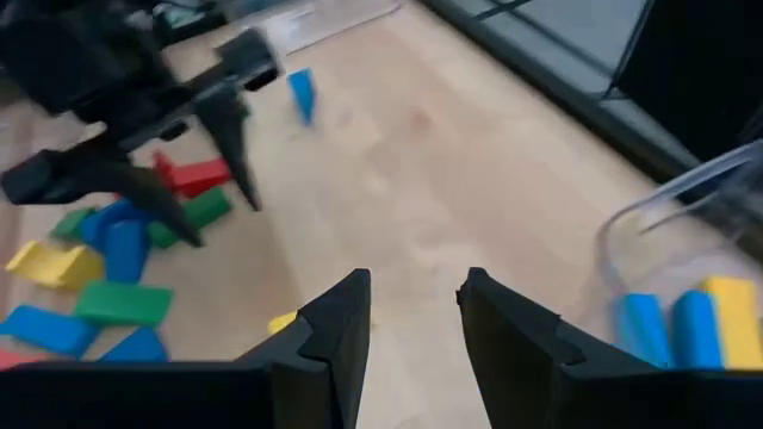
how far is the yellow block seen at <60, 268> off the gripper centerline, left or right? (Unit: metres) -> 0.276 to the left
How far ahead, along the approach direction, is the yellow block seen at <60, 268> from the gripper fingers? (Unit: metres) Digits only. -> 0.181
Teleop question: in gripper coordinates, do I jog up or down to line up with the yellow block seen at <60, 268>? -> down
